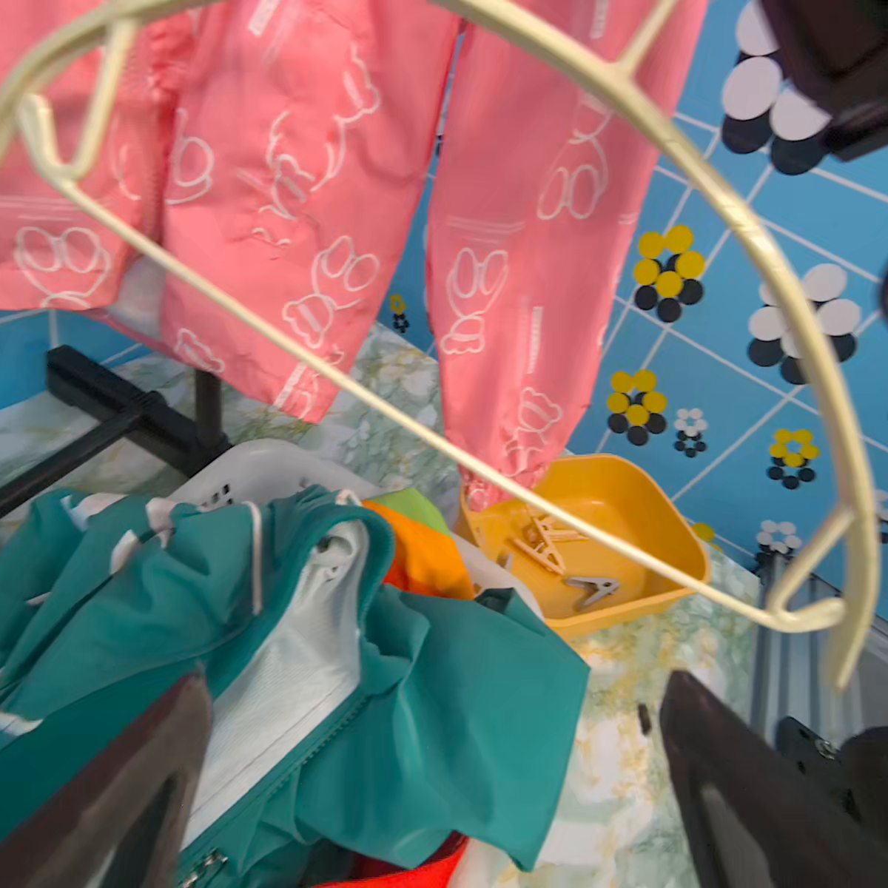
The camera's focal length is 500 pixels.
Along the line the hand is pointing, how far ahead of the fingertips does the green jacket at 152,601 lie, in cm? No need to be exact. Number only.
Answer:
11
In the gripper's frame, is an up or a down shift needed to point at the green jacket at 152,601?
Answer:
down
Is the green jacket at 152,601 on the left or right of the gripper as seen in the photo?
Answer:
left
